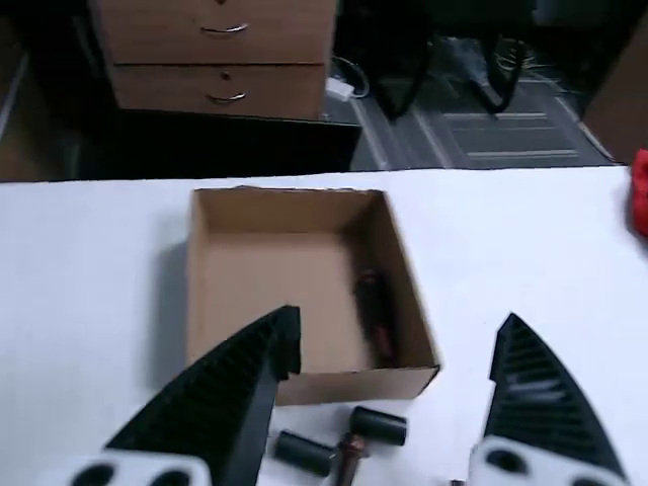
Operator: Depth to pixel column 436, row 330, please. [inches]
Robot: about 14.1 in
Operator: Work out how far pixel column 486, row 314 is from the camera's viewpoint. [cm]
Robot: about 37.4 cm
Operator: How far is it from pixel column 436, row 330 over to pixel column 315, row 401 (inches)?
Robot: about 4.5 in
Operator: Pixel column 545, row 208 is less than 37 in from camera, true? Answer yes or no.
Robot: yes
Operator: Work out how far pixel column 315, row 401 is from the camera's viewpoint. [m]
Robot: about 0.303 m
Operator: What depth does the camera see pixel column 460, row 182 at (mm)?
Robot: about 476 mm
